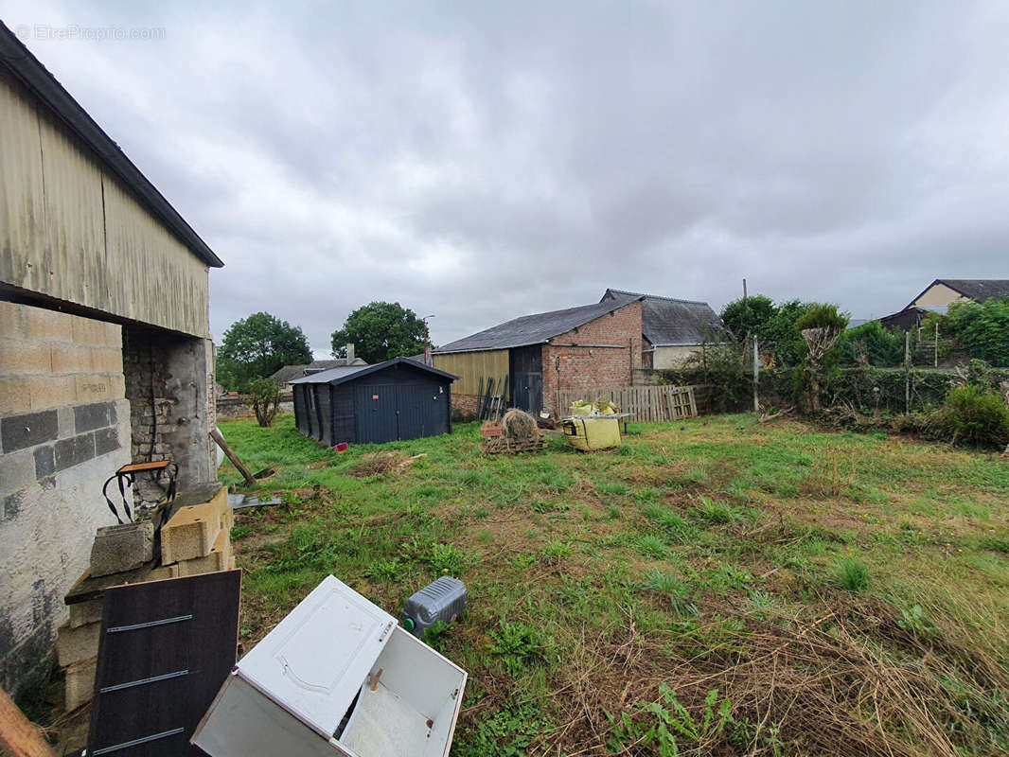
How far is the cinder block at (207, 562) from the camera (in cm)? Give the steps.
Opposite edges: (171, 568), (234, 555)
True size: about 38.4 cm
Size in the image = sqrt((234 - 171)^2 + (568 - 555)^2) = 64 px
Focal length: about 410 px
Depth = focal length * true size / size in the image = 410 * 38.4 / 64 = 246.0 cm
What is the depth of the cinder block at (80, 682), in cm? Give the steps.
Opposite edges: (95, 658), (65, 711)
True size: about 31.4 cm
Size in the image = sqrt((95 - 65)^2 + (711 - 658)^2) = 61 px
Depth = focal length * true size / size in the image = 410 * 31.4 / 61 = 211.0 cm
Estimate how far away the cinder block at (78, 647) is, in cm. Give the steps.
Opposite edges: (66, 626), (66, 667)
True size: about 20.9 cm
Size in the image = 667 - 626 = 41 px
Depth = focal length * true size / size in the image = 410 * 20.9 / 41 = 209.0 cm
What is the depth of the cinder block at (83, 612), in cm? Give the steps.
Opposite edges: (68, 618), (102, 607)
True size: about 17.9 cm
Size in the image = sqrt((102 - 68)^2 + (618 - 607)^2) = 36 px
Depth = focal length * true size / size in the image = 410 * 17.9 / 36 = 203.9 cm
